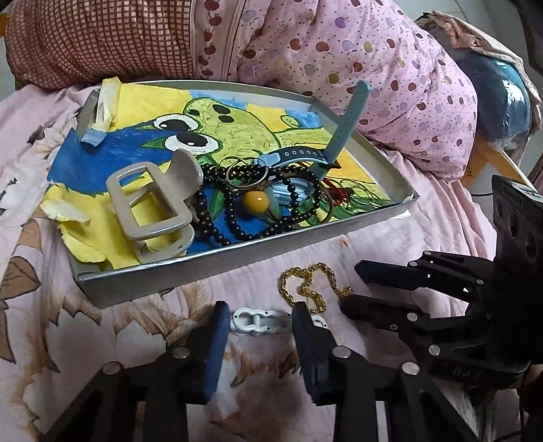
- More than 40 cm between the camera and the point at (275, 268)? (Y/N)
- N
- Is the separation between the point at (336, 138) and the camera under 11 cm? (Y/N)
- N
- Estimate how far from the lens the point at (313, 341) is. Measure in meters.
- 0.080 m
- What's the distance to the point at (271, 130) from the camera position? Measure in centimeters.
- 28.6 cm
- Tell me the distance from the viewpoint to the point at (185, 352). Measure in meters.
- 0.069 m
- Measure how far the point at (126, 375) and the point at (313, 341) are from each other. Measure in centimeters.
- 7.0 cm
